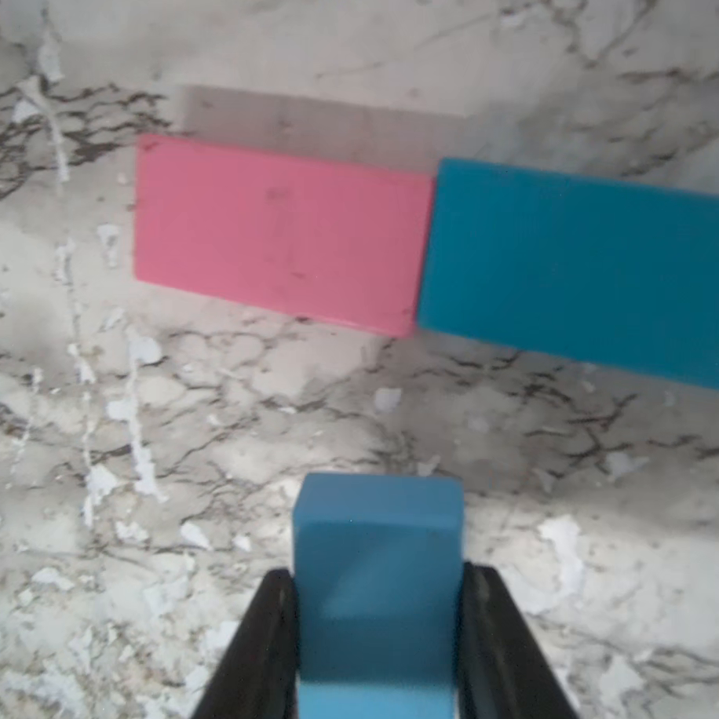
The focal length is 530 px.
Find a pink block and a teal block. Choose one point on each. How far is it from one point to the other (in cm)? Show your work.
Pink block: pixel (278, 231), depth: about 10.2 cm
Teal block: pixel (618, 271), depth: about 8.9 cm
Difference in the image plane: about 6.0 cm
Depth difference = 10.2 - 8.9 = 1.3 cm
Distance = sqrt(difference in the image plane^2 + depth difference^2) = sqrt(6.0^2 + 1.3^2) = 6.1 cm
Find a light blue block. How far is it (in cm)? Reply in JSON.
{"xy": [377, 618], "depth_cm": 9.1}
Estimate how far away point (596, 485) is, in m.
0.111
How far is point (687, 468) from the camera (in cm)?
10.6
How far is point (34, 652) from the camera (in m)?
0.163
